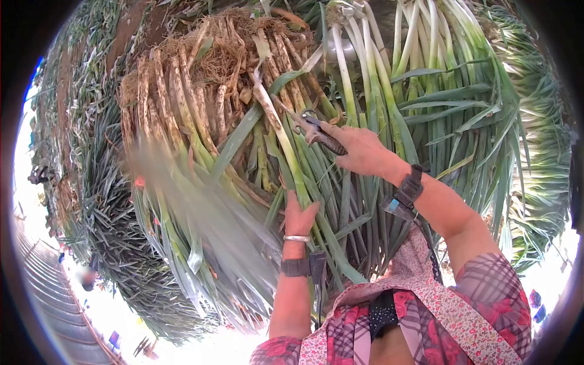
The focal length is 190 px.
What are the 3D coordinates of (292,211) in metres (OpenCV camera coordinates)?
(-0.013, 0.049, 0.391)

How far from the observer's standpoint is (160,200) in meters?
0.36

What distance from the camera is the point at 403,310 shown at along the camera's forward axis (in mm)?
191

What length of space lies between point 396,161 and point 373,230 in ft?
1.01

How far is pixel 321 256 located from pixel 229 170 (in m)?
0.28

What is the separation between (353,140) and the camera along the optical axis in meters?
0.30

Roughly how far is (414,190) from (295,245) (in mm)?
246

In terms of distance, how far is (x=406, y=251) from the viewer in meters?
0.47

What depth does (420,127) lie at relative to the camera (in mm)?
437

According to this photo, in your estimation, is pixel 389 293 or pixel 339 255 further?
pixel 339 255

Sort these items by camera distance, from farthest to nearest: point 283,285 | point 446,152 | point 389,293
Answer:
point 446,152 → point 283,285 → point 389,293

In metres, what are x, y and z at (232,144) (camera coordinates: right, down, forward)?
(-0.150, -0.099, 0.398)

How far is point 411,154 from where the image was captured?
42.3cm

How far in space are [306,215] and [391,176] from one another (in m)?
0.19

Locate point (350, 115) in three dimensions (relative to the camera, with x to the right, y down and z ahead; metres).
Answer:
(0.140, -0.195, 0.468)

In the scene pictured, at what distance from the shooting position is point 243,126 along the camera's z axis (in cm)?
41.6

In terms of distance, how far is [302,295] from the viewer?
0.34 m

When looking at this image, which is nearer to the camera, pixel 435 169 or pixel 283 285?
pixel 283 285

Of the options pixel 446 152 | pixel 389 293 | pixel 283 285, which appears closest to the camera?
pixel 389 293

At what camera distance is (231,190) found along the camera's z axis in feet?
1.36

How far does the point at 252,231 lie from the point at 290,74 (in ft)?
1.30

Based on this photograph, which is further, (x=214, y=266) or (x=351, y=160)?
(x=214, y=266)

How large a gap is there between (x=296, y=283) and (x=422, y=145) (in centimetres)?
49.9
